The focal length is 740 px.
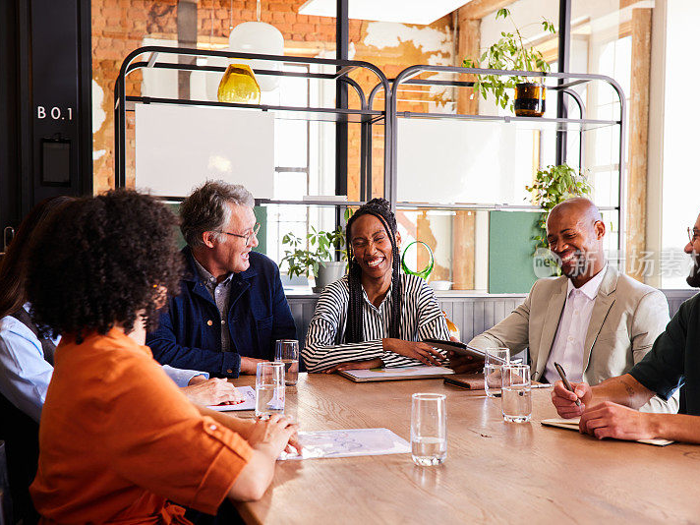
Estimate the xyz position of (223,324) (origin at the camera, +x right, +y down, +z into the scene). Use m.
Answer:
(-0.47, 0.23, 2.75)

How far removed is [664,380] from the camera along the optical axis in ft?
6.76

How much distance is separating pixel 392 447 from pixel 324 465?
0.56 ft

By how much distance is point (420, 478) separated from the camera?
50.9 inches

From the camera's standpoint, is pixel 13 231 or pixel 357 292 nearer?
pixel 357 292

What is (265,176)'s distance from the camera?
4087mm

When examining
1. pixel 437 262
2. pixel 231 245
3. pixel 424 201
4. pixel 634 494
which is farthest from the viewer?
pixel 437 262

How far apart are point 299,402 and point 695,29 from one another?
518 centimetres

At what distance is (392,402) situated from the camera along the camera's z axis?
195cm

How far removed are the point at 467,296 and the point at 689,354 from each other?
248 cm

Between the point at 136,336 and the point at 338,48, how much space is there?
3974mm

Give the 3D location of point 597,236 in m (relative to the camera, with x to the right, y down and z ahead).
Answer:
(0.95, -0.10, 2.85)

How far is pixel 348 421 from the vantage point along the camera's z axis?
1744 millimetres

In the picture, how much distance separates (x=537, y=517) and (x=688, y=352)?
3.73 ft

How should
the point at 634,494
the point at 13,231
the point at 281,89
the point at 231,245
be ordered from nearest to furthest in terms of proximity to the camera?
the point at 634,494 → the point at 231,245 → the point at 13,231 → the point at 281,89

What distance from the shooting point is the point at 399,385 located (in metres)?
2.22

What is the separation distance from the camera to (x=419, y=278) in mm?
2945

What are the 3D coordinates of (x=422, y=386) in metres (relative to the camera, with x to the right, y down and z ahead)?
(0.22, 0.37, 2.21)

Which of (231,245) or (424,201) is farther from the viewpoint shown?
(424,201)

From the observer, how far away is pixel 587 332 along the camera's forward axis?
8.90 ft

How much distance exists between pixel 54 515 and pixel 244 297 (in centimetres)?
156

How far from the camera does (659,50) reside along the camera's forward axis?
5845 mm
